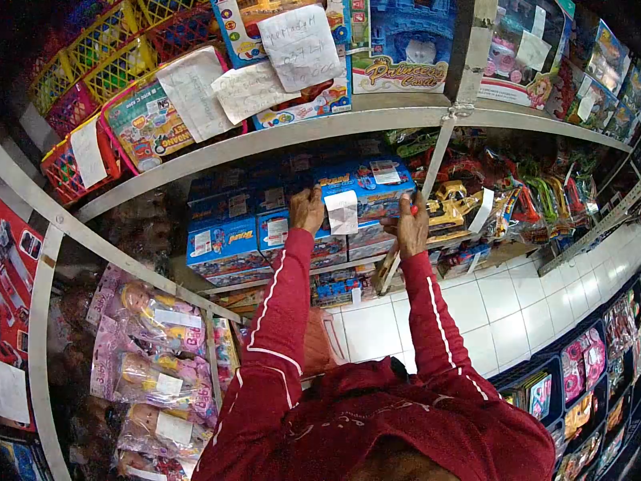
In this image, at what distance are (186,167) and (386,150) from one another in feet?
1.939

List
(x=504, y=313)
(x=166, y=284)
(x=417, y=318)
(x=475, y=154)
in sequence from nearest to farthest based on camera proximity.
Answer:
(x=417, y=318), (x=166, y=284), (x=475, y=154), (x=504, y=313)

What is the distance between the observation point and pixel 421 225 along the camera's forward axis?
15.54 inches

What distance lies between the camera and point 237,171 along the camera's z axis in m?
0.716

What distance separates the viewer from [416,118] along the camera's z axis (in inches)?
12.07

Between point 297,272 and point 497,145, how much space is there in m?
0.857

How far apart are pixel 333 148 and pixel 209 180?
40.2 cm

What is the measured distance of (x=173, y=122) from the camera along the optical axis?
0.260 m

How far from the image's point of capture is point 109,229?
0.751 meters

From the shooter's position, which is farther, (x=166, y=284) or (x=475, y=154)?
(x=475, y=154)

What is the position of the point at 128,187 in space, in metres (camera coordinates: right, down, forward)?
(-0.313, -0.090, 0.305)

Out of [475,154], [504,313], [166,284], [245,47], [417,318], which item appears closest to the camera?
[245,47]

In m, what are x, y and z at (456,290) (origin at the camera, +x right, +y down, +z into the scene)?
(0.808, 0.290, 1.282)

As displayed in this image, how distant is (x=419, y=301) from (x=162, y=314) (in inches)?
27.10

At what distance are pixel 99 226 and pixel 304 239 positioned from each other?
1.003m

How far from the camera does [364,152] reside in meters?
0.698

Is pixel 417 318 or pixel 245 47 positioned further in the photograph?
pixel 417 318

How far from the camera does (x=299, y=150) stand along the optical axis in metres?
0.715

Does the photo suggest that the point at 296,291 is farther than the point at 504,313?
No

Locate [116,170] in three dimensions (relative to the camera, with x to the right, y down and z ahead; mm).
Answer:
(-315, -111, 271)

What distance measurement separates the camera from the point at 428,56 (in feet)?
1.042

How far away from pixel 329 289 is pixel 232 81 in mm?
986

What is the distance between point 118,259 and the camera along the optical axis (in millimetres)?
378
